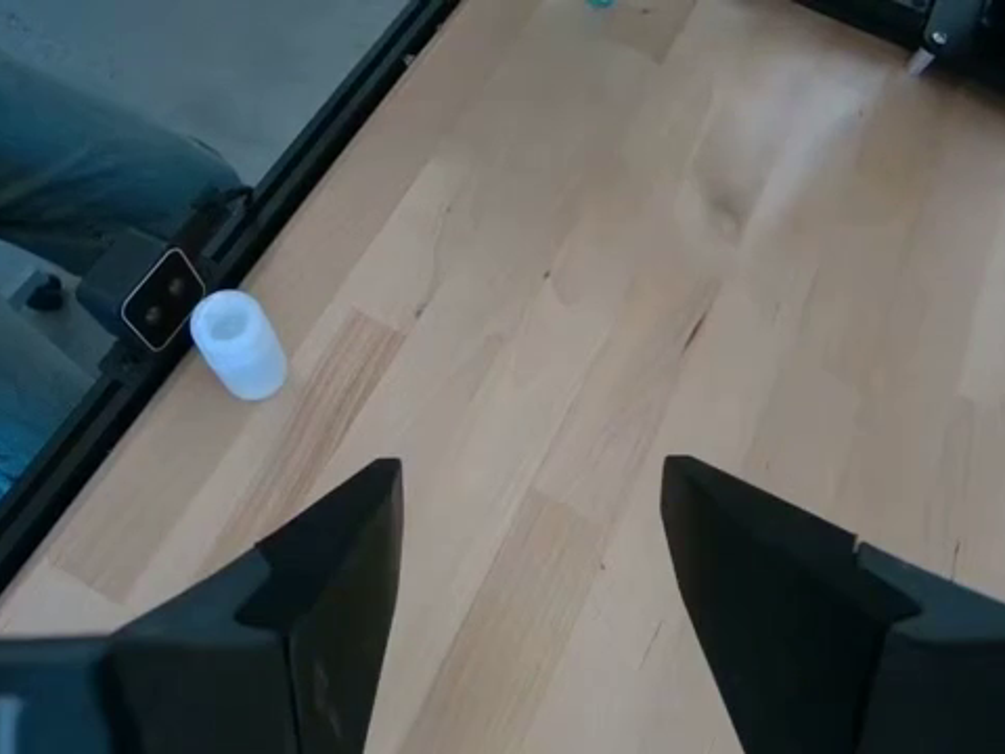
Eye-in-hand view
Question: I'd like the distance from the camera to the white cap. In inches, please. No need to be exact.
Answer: 12 inches

